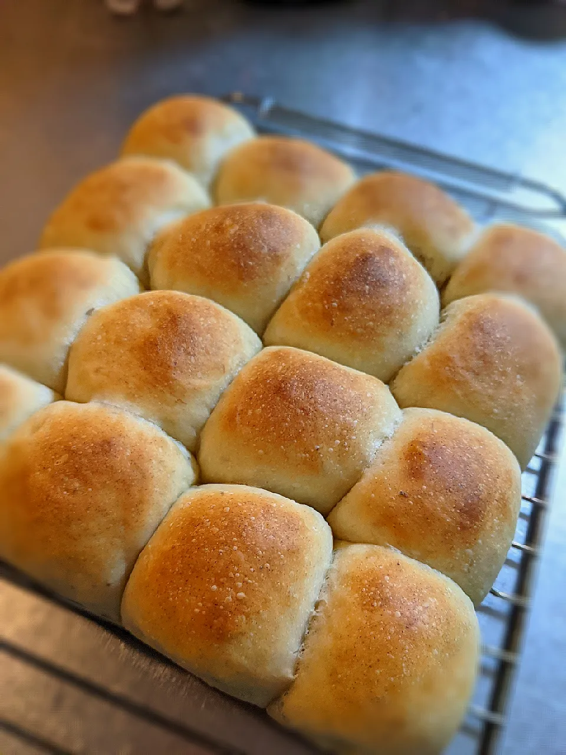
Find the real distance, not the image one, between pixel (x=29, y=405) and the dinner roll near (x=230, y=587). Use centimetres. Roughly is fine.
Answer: 10 centimetres.
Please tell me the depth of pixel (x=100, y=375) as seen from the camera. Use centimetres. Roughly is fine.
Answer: 29 centimetres.
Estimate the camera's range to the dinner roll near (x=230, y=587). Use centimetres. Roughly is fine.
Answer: 25 centimetres.
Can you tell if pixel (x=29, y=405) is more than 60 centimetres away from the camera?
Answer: No.
